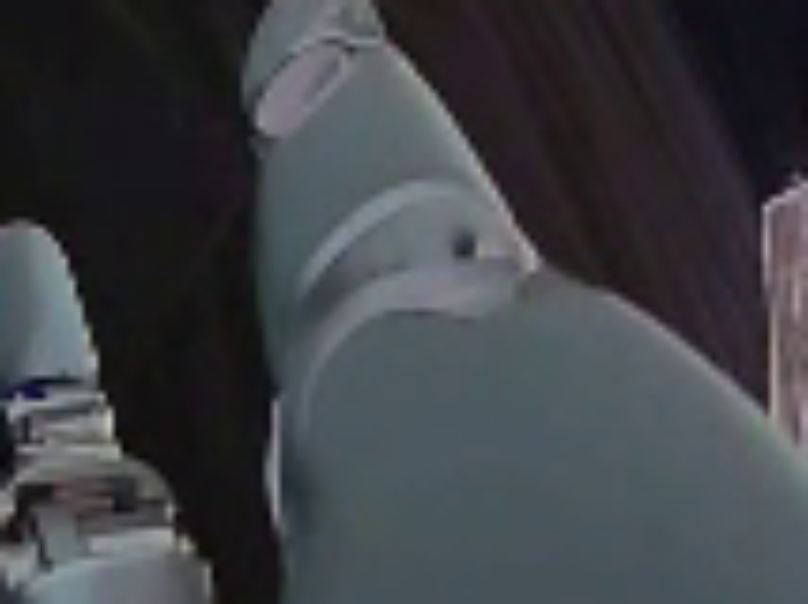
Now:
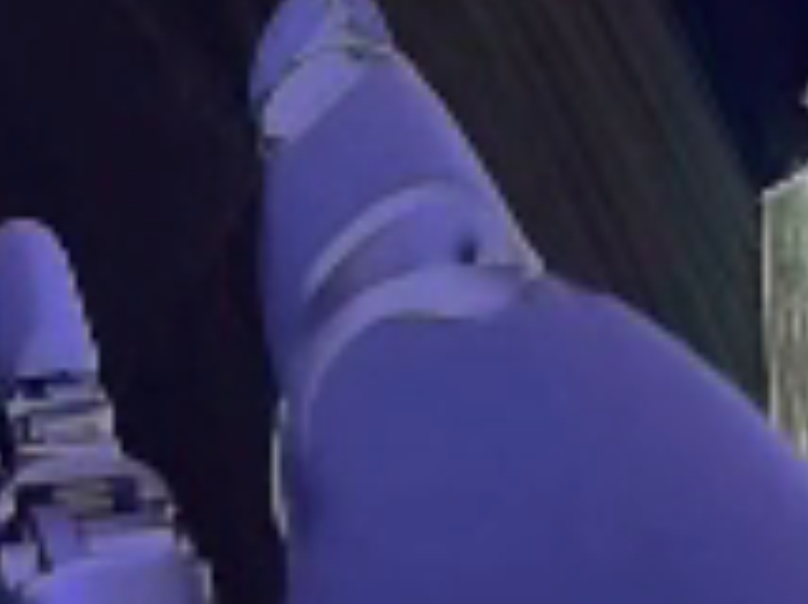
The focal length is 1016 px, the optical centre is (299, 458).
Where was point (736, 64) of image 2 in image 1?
[740, 70]
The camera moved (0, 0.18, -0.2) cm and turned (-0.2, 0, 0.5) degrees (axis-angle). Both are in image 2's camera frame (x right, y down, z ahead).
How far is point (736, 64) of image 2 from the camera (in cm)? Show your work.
Match in image 1: (740, 70)
Lens distortion: too large to triangulate
Estimated depth ≈ 275.8 cm
